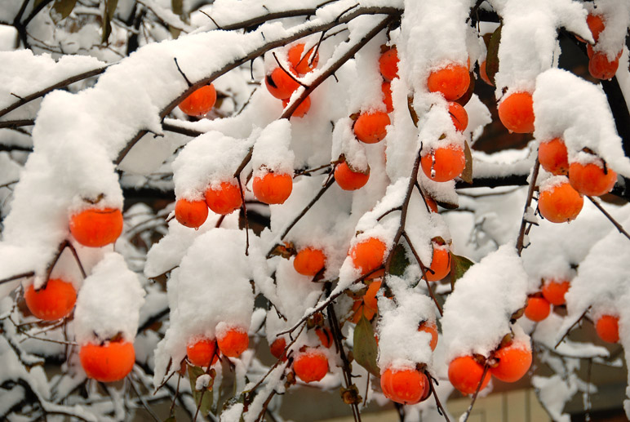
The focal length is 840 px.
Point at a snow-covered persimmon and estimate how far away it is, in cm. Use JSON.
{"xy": [108, 360], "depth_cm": 85.3}
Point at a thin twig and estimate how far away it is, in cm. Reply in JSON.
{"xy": [527, 207], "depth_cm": 96.4}
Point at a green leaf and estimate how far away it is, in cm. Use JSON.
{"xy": [366, 346], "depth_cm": 105.9}
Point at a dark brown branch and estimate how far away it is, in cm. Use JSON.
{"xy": [263, 51], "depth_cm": 103.1}
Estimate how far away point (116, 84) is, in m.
0.923
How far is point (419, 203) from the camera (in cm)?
106.7
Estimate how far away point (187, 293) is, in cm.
120.8
